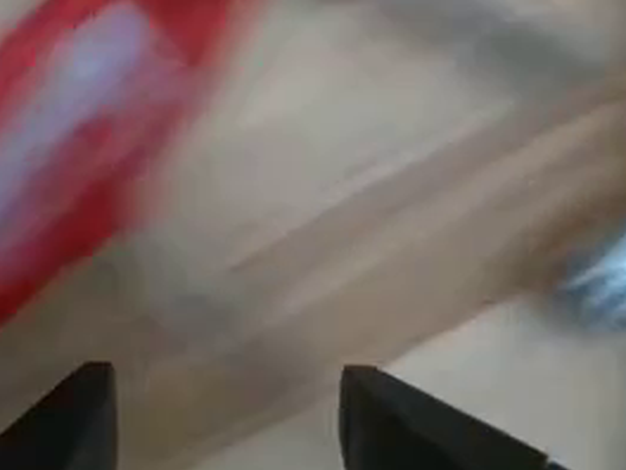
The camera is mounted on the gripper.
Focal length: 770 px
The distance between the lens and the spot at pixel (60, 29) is 9.2 cm.
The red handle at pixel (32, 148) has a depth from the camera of 9.2 cm.
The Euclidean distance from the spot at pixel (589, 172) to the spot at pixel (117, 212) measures 8.6 cm.
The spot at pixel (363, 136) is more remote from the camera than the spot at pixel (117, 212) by 2.5 cm.
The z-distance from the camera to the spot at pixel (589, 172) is 14.6 cm.
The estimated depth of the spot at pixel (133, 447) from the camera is 11.2 cm.
